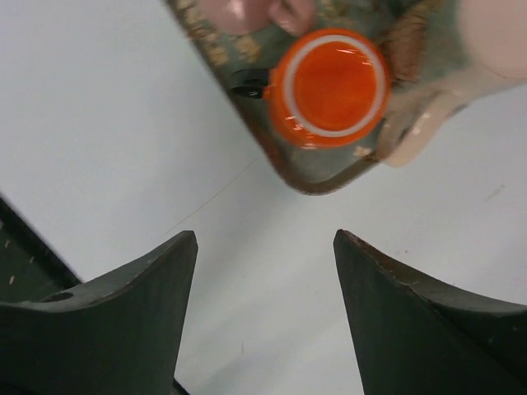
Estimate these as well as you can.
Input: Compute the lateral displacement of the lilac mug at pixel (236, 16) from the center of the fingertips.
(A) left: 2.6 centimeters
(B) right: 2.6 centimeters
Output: (A) left: 2.6 centimeters
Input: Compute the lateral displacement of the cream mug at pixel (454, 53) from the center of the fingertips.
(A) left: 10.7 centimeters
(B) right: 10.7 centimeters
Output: (B) right: 10.7 centimeters
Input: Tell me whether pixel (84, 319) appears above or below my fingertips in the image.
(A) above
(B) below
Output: (B) below
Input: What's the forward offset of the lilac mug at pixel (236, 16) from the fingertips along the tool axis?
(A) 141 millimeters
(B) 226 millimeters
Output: (B) 226 millimeters
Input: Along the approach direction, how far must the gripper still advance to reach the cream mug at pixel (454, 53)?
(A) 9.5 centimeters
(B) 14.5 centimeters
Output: (A) 9.5 centimeters
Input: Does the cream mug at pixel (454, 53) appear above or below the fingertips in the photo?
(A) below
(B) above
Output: (B) above
